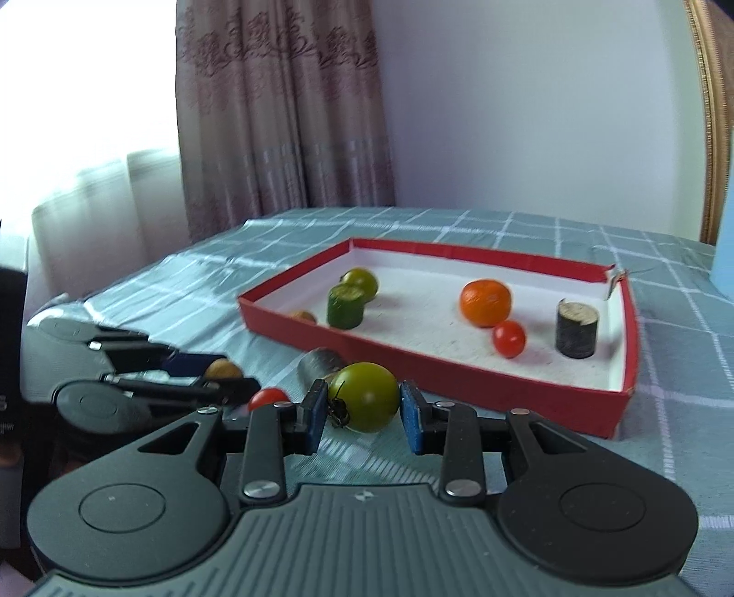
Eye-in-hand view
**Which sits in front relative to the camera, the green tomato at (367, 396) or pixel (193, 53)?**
The green tomato at (367, 396)

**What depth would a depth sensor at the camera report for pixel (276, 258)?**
50.9 cm

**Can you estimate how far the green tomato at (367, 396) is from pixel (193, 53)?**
117.5 cm

